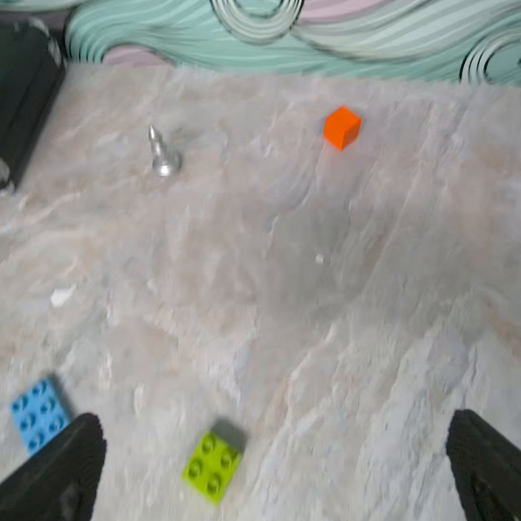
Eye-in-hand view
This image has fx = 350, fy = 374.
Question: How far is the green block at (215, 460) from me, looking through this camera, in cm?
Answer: 25.5 centimeters

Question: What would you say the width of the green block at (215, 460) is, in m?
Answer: 0.032 meters

